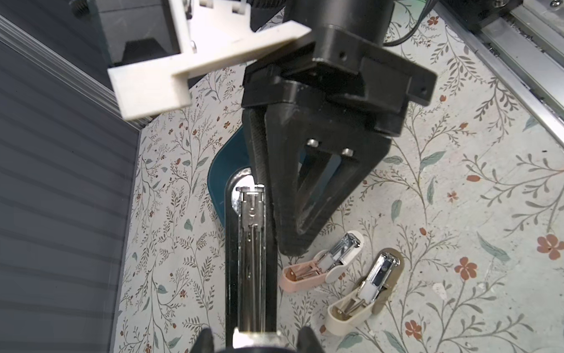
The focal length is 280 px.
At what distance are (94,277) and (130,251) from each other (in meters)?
0.09

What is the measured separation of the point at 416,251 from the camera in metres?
0.31

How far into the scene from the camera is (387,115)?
0.14 meters

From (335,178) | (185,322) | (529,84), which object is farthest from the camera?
(185,322)

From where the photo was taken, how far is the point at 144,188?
2.209 ft

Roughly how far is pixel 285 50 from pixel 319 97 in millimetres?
28

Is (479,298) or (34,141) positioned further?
(34,141)

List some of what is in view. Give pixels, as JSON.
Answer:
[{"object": "black stapler", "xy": [249, 262]}]

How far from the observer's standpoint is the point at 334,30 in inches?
4.33

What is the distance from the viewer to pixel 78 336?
0.50m

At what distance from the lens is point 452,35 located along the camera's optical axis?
393 mm

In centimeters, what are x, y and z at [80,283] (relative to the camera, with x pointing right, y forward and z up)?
(-42.0, 54.0, -20.9)

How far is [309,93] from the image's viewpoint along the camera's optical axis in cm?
12.9

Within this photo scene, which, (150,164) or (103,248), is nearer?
(103,248)

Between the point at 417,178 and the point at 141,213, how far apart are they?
578mm

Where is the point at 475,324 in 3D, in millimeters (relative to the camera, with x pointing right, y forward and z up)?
(170, 265, -123)

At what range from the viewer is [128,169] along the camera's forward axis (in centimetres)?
76.6

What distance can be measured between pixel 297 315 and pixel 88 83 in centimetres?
78.3
